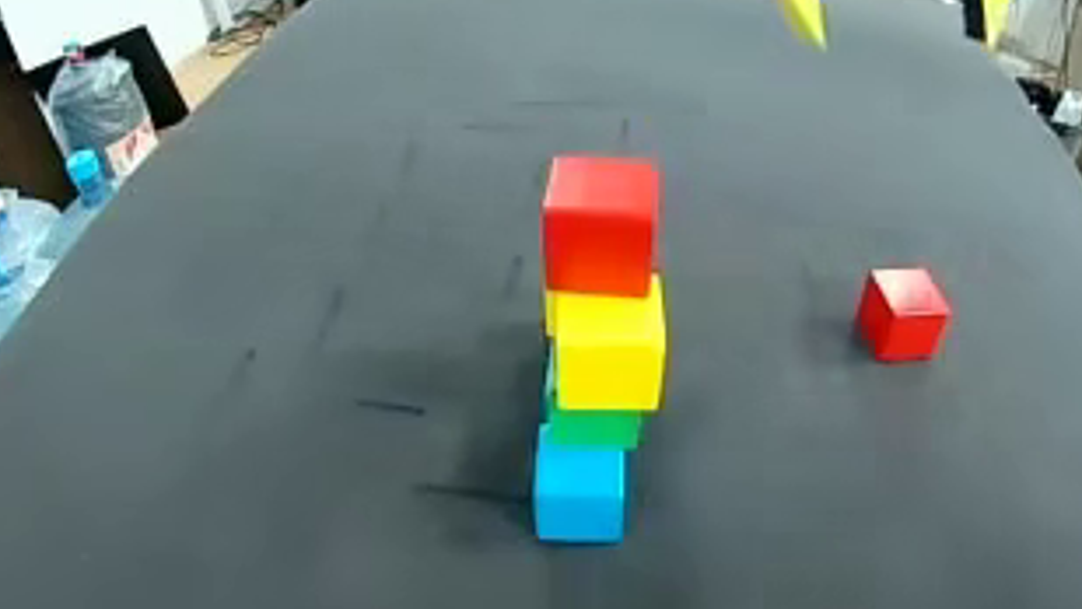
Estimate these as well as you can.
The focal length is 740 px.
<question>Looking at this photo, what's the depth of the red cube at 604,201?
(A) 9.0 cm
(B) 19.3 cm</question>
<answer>B</answer>
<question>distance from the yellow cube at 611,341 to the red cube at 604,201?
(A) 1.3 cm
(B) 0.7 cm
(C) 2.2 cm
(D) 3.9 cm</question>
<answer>D</answer>
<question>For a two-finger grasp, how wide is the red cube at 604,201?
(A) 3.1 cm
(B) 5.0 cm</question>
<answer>A</answer>
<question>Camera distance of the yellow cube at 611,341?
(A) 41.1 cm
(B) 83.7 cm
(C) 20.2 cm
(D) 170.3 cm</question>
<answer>C</answer>
